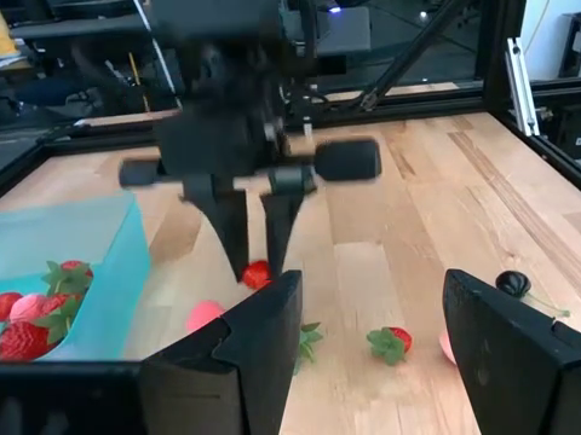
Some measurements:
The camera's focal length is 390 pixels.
what's the forward distance to the red strawberry near <257, 273> from the fingertips along the gripper's axis
In centimeters, please. No need to be exact.
17
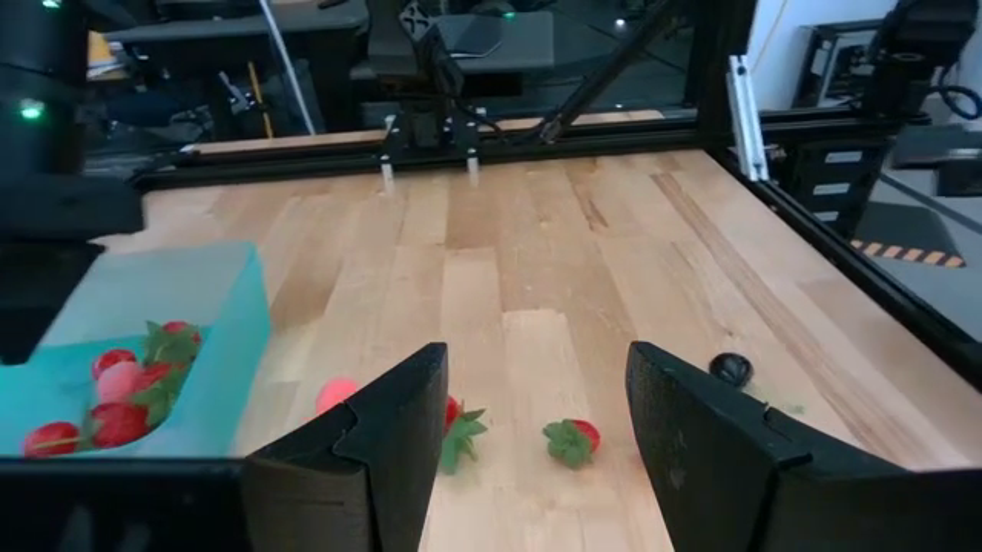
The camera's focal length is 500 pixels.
what's the forward distance to the red strawberry near <52, 439> from the fingertips along the gripper's axis
In centimeters, please. No need to be exact.
13
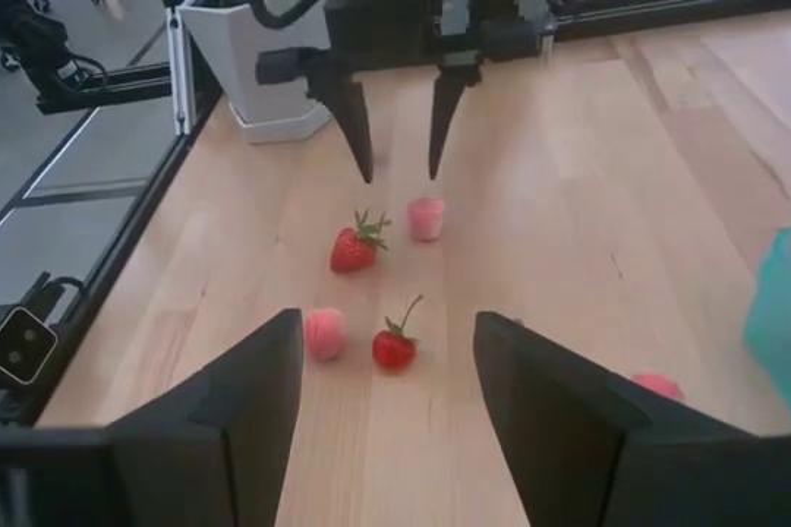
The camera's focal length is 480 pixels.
what's the forward distance to the small red strawberry near <353, 256> from the fingertips along the gripper's axis
In centimeters, please. No need to be exact.
24
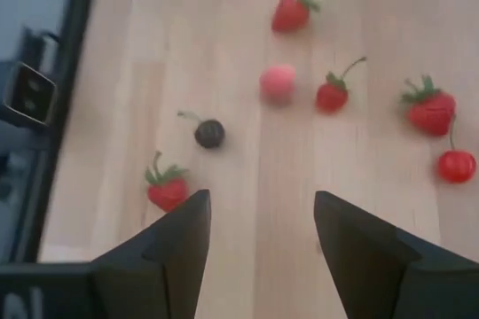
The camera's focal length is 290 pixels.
what's the forward distance to the small red strawberry near <332, 97> from the fingertips along the gripper's axis
In centimeters, please. No need to be exact.
15
